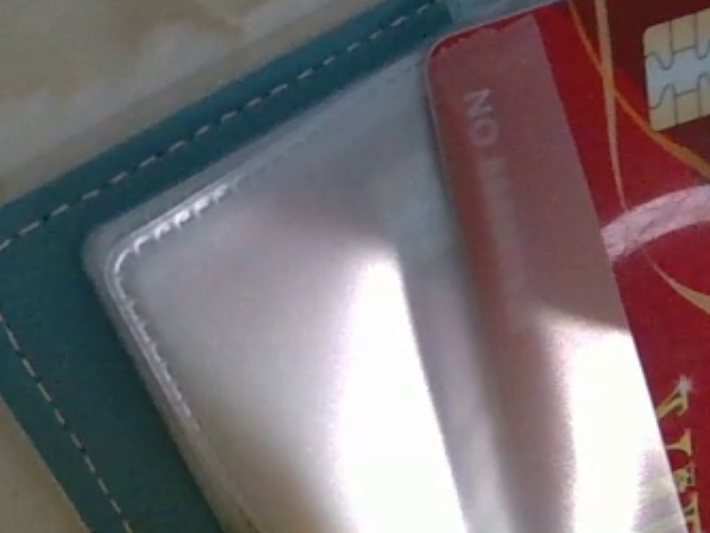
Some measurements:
What is the distance between the camera and the spot at pixel [229, 242], in inches? No need to be exact. Write numbers in words.
Answer: three inches
distance from camera to the spot at pixel [561, 90], in inches? No need to be exact. Write numbers in words.
Answer: three inches
does the spot at pixel [296, 506] exceed 1.5 inches in distance from the camera
Answer: yes
Please report the distance between the lens and the spot at pixel [582, 176]. (Unit: inches) No need to be exact. Write numbers in words.
Answer: four inches
